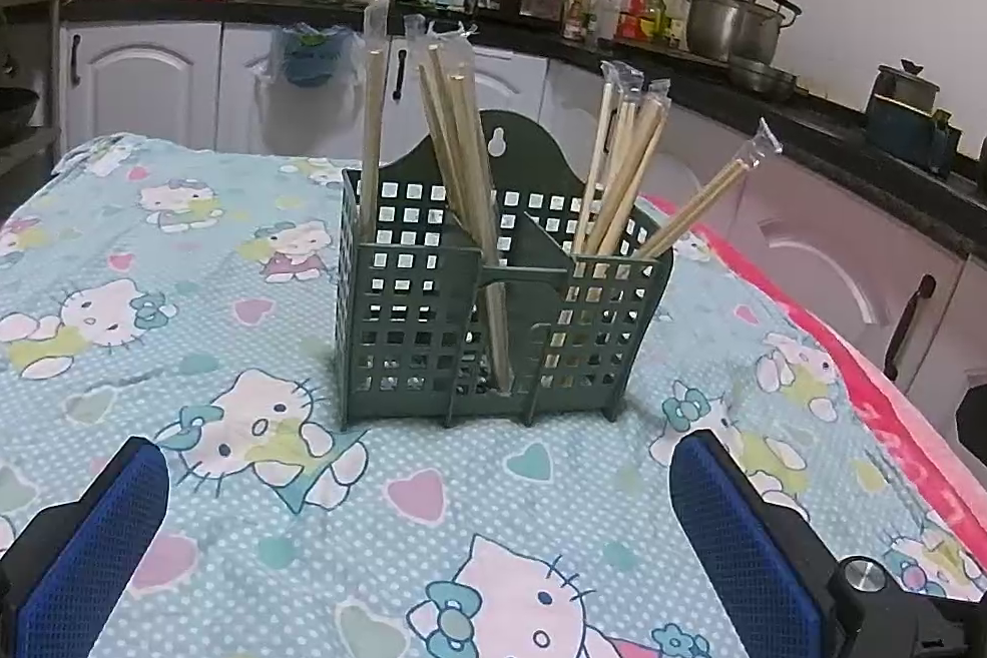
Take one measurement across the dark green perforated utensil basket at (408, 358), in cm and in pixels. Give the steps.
Actual span ≈ 17.5 cm
Edge pixels: (502, 111), (505, 415)
Span in pixels = √((505 − 502)² + (415 − 111)²) = 304 px
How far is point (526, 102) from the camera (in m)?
1.530
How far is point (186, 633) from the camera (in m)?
0.195
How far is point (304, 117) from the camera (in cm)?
147.3
